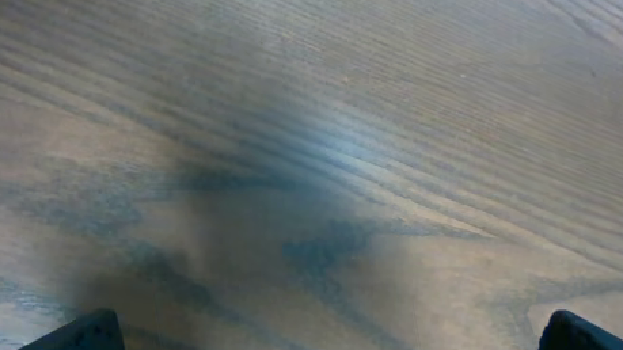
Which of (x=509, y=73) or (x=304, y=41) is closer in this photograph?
(x=304, y=41)

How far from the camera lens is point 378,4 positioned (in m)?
0.267

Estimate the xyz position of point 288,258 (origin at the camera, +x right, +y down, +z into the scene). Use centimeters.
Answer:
(-1.0, 3.8, 20.0)

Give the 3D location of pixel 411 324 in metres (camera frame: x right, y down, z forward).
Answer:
(0.048, 0.071, 0.206)

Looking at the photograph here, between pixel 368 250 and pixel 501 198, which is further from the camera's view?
pixel 501 198

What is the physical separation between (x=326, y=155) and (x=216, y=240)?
69 millimetres

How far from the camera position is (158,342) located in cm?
17.4

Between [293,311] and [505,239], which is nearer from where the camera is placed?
[293,311]

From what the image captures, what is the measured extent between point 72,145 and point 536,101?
267 mm

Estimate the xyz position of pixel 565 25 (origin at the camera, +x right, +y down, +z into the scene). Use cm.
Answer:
(18.8, -11.1, 31.7)

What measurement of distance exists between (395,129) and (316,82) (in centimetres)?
5.0

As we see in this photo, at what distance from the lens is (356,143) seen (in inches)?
9.05

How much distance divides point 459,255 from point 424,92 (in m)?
0.095

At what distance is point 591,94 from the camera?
11.83 inches

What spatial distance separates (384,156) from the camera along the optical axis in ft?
0.762

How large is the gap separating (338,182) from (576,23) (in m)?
0.243

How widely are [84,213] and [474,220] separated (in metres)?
0.189

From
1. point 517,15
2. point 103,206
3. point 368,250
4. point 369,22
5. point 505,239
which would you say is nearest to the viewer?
point 103,206

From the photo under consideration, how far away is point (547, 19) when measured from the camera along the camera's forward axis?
31.3 cm

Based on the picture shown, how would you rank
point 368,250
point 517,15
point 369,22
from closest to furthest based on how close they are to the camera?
point 368,250, point 369,22, point 517,15

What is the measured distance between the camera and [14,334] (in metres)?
0.161

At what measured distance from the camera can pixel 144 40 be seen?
0.701 ft

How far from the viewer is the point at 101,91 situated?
0.199 metres
